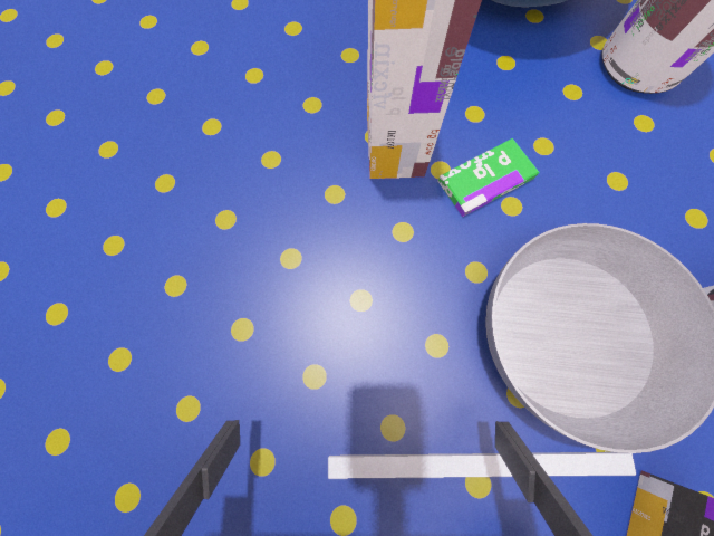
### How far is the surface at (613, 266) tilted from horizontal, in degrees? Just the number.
58

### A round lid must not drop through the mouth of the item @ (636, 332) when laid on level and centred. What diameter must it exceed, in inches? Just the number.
4

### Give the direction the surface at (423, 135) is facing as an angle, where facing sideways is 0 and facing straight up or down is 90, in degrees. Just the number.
0

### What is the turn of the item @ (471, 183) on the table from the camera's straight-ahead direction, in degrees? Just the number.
65

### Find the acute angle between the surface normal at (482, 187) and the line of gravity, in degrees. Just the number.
0

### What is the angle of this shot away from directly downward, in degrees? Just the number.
16

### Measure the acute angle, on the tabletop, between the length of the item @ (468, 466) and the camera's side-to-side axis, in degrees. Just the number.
1

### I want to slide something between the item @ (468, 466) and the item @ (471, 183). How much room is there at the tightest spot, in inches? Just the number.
5

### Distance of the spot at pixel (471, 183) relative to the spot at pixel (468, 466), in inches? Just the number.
6

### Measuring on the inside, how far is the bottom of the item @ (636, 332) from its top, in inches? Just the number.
1

